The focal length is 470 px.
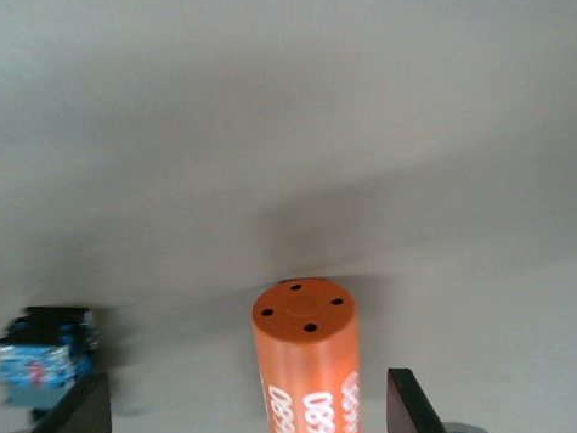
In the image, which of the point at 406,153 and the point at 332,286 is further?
the point at 332,286

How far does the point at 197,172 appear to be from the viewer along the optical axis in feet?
0.658

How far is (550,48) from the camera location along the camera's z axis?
17.6 centimetres

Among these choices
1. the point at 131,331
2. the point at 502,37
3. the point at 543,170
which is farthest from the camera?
the point at 131,331

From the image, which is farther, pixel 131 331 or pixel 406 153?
pixel 131 331

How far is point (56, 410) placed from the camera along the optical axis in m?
0.124

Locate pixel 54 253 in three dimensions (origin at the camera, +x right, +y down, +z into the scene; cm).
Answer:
(-11.1, 1.7, 22.0)

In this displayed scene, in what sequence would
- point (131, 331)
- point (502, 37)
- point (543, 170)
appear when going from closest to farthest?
point (502, 37)
point (543, 170)
point (131, 331)

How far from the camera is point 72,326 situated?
224 mm

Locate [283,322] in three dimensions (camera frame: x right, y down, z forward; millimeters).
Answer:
(-2, 45, 200)

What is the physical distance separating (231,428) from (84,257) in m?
0.131

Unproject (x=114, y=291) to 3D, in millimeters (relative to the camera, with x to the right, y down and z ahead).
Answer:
(-85, 37, 230)

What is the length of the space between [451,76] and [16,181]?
188mm

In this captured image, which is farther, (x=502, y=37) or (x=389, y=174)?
(x=389, y=174)

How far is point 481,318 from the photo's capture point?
0.234 meters

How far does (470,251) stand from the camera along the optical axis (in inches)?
8.53

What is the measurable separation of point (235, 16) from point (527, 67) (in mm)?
113

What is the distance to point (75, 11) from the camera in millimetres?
172

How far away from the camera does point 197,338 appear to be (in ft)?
0.795

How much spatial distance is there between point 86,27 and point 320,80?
9.1 cm

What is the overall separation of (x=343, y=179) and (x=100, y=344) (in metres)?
0.154

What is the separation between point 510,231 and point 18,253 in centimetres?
22.8

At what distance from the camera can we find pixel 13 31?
0.175m
